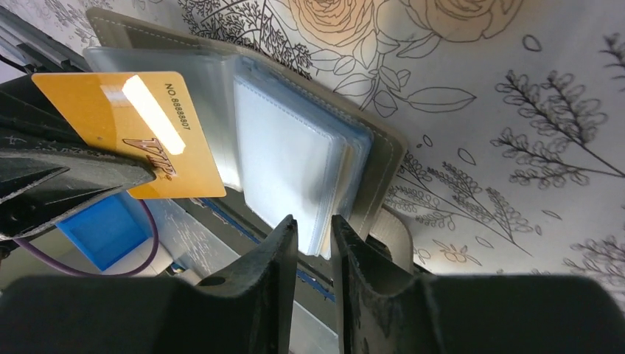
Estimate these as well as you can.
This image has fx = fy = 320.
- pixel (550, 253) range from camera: 10 cm
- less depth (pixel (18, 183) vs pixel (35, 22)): pixel (18, 183)
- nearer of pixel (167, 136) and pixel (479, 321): pixel (479, 321)
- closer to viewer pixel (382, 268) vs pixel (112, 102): pixel (382, 268)
